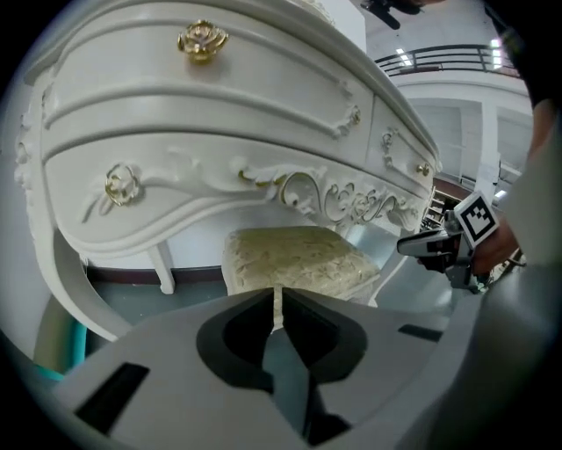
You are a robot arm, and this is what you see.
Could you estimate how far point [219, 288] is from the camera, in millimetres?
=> ~623 millimetres
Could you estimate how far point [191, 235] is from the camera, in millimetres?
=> ~484 millimetres
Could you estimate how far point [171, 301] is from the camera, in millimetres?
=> ~469 millimetres
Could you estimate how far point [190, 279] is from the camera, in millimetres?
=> ~584 millimetres
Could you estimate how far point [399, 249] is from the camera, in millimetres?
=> ~205 millimetres
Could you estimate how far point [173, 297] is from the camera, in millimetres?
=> ~493 millimetres
